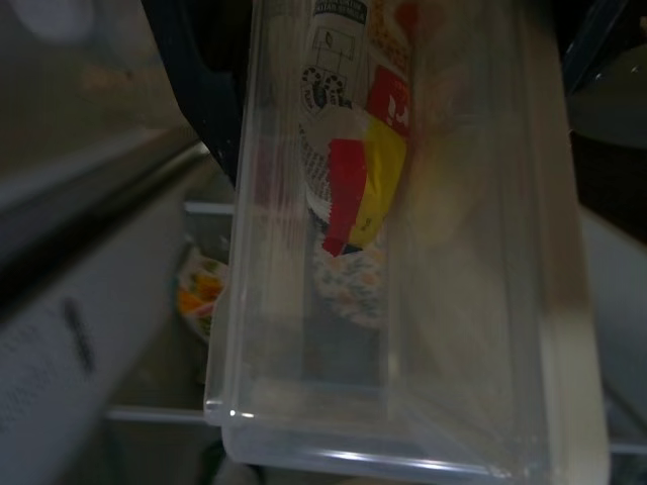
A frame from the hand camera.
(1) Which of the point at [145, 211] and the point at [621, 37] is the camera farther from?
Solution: The point at [145, 211] is further away.
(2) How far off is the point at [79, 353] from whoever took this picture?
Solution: Looks like 0.222 metres.
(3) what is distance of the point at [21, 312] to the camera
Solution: Close to 0.184 metres.
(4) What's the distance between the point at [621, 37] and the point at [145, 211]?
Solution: Around 0.301 metres.
